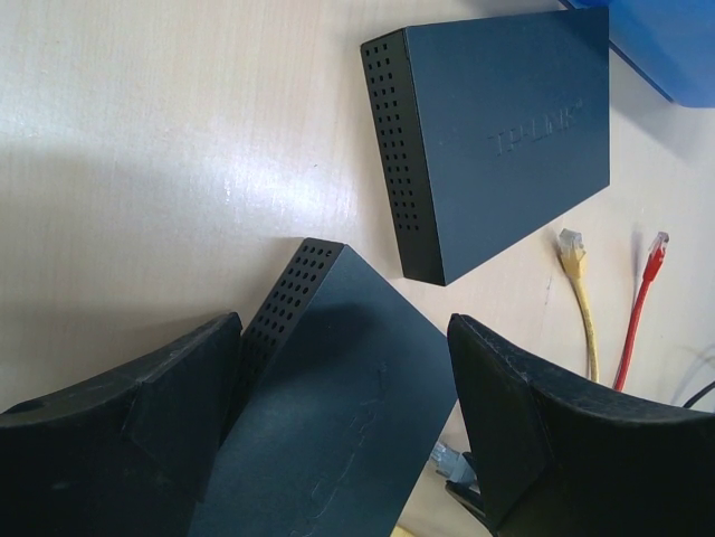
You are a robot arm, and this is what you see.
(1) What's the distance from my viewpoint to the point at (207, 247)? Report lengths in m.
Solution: 0.142 m
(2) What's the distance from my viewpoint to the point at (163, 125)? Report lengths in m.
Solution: 0.128 m
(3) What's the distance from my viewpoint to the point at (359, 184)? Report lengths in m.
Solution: 0.177 m
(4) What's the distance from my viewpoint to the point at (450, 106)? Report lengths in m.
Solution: 0.169 m
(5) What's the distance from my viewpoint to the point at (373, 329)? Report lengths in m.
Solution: 0.155 m
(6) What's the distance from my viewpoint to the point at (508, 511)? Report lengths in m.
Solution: 0.091 m
